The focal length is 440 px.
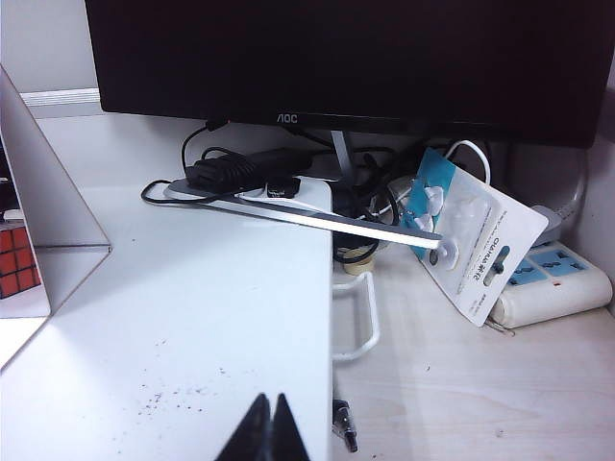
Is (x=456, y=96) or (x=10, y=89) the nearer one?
(x=10, y=89)

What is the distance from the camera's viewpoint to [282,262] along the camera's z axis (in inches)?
14.33

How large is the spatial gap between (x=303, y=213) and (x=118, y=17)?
310 millimetres

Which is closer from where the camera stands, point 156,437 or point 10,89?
point 156,437

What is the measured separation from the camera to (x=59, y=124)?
616 mm

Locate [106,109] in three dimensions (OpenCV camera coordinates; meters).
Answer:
(-0.266, -0.155, 0.566)

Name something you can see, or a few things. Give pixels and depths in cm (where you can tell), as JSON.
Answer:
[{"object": "cube", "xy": [16, 256]}, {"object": "power strip", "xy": [552, 282], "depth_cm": 35.8}, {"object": "mirror", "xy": [42, 191]}, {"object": "blue-white packet", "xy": [470, 241], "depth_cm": 37.4}]

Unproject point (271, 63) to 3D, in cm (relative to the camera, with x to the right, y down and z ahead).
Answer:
(-4.1, -16.2, 43.0)

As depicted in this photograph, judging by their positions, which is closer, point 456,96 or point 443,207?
point 456,96

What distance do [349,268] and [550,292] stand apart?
175mm

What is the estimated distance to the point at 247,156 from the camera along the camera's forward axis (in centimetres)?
53.3

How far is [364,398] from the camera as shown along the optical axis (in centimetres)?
30.5

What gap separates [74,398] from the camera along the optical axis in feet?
0.81

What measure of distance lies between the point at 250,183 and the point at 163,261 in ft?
0.51

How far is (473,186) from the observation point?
38.2cm

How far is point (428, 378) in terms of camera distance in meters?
0.32

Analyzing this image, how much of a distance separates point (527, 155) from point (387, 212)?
190 millimetres

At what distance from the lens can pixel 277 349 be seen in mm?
273
